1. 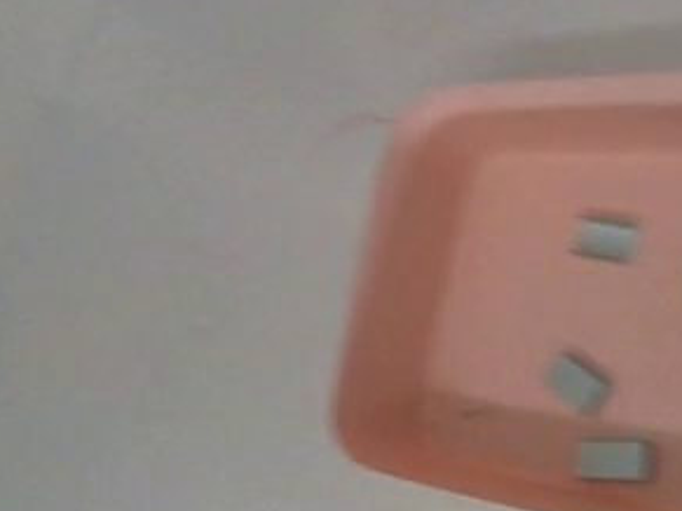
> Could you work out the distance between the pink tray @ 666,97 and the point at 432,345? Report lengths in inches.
4.9
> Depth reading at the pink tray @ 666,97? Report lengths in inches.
10.8
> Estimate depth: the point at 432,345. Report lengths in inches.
13.5
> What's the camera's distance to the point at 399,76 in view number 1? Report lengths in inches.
15.2
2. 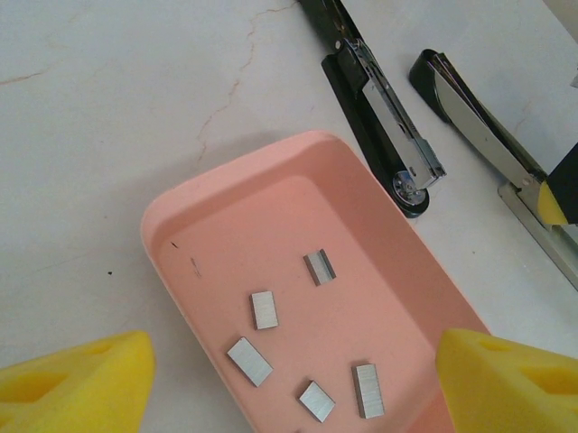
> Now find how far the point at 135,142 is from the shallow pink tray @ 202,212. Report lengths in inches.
2.5
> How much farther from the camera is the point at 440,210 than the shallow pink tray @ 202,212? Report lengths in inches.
2.7
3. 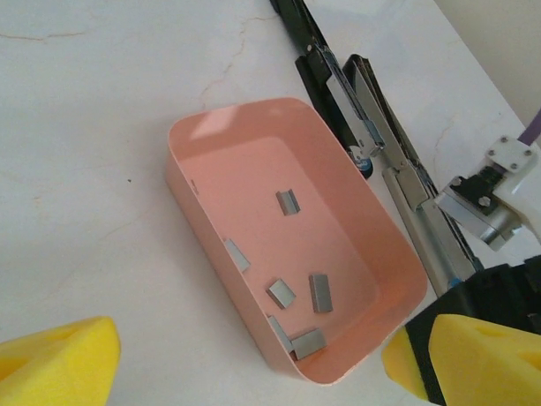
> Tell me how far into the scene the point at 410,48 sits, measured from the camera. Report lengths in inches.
20.4
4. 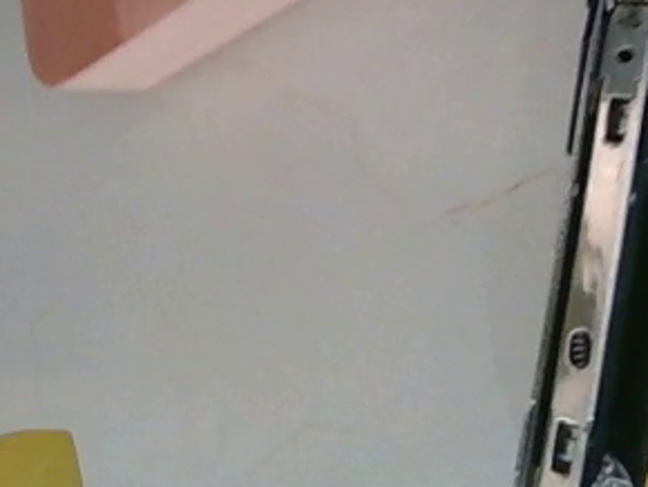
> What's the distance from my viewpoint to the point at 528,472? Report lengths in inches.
8.7
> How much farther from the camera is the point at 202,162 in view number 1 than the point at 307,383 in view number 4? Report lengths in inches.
6.1
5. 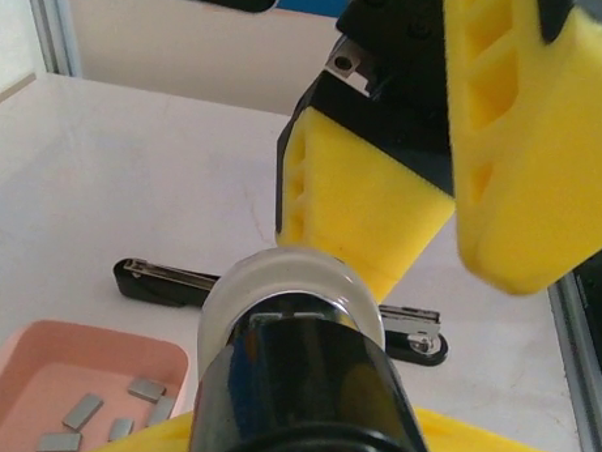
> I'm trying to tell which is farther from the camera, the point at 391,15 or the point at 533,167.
point at 391,15
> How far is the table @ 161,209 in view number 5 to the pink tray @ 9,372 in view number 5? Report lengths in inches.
9.2
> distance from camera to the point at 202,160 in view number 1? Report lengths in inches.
18.0
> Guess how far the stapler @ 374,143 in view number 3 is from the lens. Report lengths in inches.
12.1
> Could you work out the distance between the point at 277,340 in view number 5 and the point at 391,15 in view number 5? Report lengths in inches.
4.0
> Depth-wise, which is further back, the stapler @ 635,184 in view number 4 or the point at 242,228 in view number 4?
point at 242,228 in view number 4
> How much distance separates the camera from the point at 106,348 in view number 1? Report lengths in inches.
18.5
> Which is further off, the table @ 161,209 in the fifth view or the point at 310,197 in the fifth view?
table @ 161,209 in the fifth view
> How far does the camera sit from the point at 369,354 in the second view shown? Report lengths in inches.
8.3
